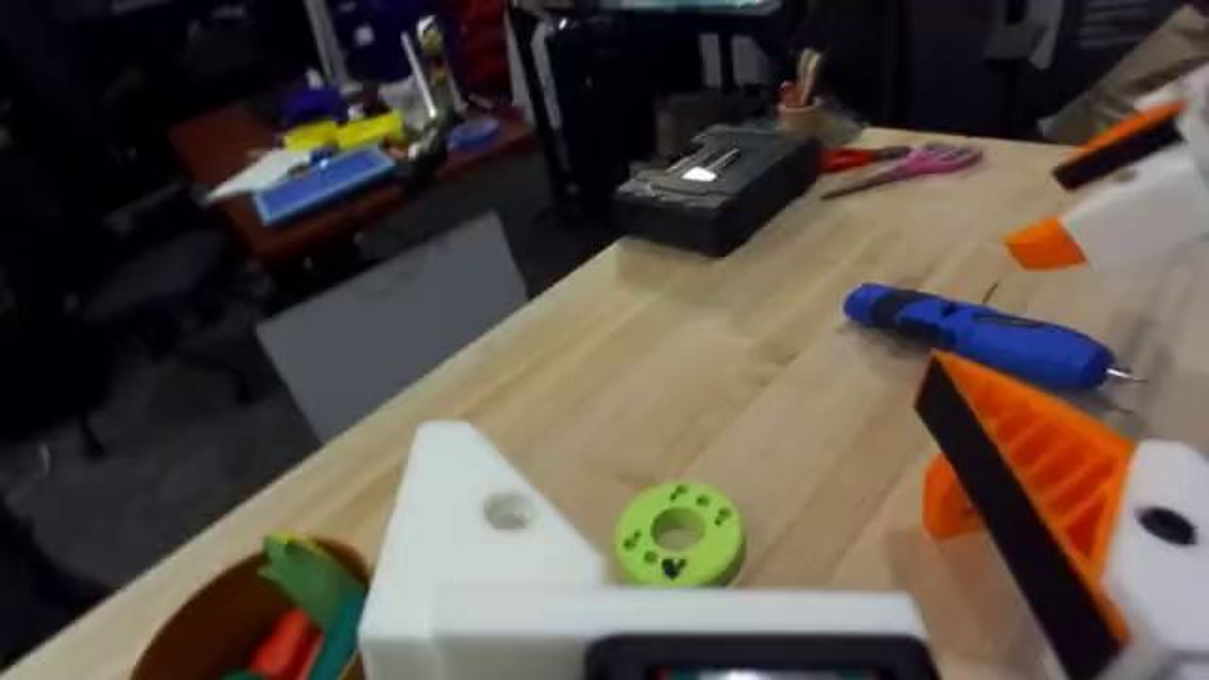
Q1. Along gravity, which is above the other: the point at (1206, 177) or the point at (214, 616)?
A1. point at (1206, 177)

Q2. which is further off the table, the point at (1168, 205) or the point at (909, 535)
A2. point at (1168, 205)

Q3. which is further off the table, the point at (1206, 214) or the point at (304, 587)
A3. point at (1206, 214)

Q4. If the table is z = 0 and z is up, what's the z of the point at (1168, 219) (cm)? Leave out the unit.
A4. 22.7

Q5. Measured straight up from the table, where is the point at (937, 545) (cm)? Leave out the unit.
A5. 0.0

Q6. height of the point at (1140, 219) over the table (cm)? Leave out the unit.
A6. 22.6

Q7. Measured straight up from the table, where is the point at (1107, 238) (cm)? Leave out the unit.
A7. 21.5

